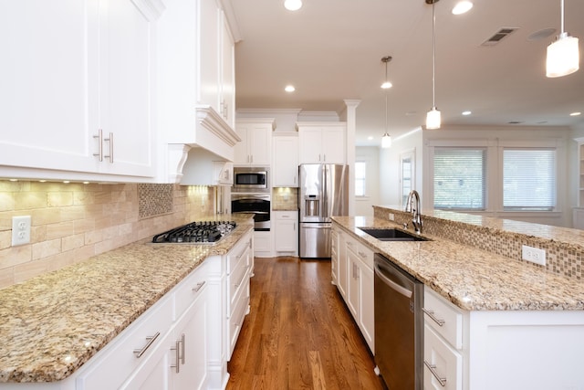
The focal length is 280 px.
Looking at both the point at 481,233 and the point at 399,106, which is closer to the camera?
the point at 481,233

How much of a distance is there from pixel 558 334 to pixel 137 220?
2.26 metres

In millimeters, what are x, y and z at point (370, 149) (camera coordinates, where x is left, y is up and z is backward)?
(-2753, 1610, -9766)

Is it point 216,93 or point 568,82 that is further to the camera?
point 568,82

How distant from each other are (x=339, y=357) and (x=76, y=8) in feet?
8.01

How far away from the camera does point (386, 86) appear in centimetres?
424

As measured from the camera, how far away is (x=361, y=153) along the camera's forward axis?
9.74 metres

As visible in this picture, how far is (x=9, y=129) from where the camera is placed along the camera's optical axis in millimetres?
733

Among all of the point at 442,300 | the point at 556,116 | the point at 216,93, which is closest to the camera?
the point at 442,300

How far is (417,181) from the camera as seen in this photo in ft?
23.7

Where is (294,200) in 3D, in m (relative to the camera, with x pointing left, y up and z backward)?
(-0.05, -0.11, -5.54)

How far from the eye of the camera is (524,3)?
7.80ft

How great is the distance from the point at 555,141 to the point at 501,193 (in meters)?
1.92

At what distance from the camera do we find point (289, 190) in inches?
216

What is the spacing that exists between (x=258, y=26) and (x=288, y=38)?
1.19 ft

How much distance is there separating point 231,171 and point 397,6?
8.00ft

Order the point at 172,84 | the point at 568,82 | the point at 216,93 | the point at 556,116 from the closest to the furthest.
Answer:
the point at 172,84 < the point at 216,93 < the point at 568,82 < the point at 556,116

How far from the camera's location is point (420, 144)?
7.09 metres

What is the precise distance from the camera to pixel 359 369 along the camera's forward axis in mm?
1934

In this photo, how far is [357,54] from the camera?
10.9 ft

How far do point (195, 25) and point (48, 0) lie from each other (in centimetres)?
92

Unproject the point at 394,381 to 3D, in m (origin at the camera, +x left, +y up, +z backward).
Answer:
(-0.56, -1.02, -1.51)

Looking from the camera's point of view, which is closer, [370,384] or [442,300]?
[442,300]
